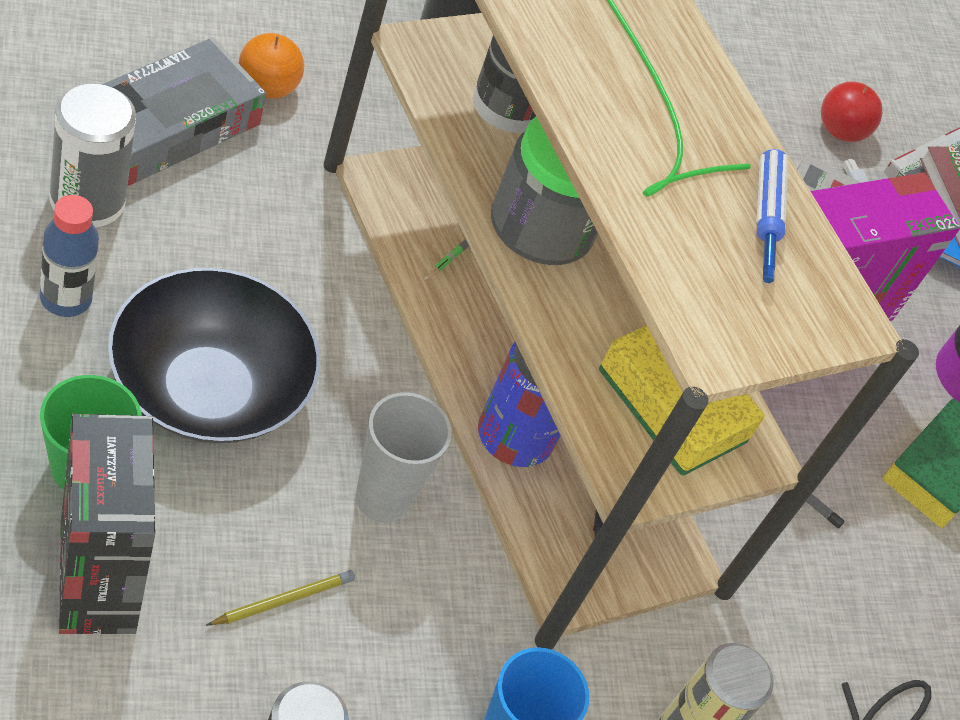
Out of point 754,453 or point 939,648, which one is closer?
point 754,453

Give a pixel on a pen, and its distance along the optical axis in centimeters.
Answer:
[284,598], 135.5 centimeters

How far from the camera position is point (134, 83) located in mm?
1576

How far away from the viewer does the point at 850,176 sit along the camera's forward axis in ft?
5.877

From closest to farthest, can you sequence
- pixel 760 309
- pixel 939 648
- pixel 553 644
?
pixel 760 309, pixel 553 644, pixel 939 648

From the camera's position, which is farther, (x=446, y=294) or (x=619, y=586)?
(x=446, y=294)

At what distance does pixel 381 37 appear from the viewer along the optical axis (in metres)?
1.488

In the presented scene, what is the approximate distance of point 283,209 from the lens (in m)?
1.593

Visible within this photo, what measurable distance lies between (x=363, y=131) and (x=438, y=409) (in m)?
0.408

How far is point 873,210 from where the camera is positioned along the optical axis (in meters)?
1.491

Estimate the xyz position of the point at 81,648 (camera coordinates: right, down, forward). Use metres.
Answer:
(-0.300, 0.217, 1.300)

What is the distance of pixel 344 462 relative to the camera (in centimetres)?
145.2

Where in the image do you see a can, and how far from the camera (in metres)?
(93, 149), 1.438 metres

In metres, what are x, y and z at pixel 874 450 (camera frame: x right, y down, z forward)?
(0.366, 0.084, 1.601)

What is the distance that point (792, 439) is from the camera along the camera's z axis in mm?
1584

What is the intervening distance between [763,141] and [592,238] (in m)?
0.170

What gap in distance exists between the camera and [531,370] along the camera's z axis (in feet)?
4.363

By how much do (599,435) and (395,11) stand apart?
0.660 metres

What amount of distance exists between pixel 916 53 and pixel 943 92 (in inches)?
2.38
